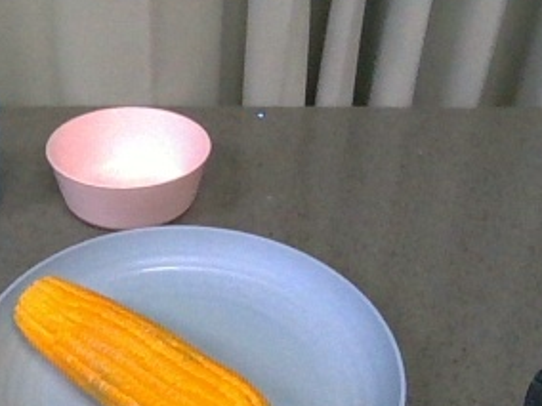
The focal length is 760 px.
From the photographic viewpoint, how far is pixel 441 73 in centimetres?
75.6

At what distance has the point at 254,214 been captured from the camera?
578mm

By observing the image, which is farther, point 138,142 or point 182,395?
point 138,142

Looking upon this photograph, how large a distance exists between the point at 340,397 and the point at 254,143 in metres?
0.312

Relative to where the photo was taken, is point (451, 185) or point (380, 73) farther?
point (380, 73)

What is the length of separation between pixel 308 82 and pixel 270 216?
21.1 centimetres

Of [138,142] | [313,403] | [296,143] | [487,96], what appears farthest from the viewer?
[487,96]

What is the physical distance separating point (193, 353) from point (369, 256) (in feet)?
0.668

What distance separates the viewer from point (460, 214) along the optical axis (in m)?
0.603

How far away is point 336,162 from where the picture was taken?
662 mm

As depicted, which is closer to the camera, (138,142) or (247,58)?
(138,142)

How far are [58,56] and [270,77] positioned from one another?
19.8 centimetres

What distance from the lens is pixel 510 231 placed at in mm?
587

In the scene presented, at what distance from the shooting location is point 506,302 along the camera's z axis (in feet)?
1.688

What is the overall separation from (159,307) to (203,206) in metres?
0.135

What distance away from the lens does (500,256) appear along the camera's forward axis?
1.835 ft

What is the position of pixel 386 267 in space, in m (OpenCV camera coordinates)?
(0.077, 0.045, 0.535)

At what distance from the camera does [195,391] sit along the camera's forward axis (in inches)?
13.87

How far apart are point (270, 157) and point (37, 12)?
25.3cm

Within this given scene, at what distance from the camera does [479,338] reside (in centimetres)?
48.2

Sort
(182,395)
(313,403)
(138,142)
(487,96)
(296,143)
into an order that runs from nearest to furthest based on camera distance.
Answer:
(182,395)
(313,403)
(138,142)
(296,143)
(487,96)

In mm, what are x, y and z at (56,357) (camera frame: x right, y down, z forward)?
(-113, 82, 389)

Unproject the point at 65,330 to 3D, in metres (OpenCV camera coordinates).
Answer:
(-0.108, 0.067, 0.388)
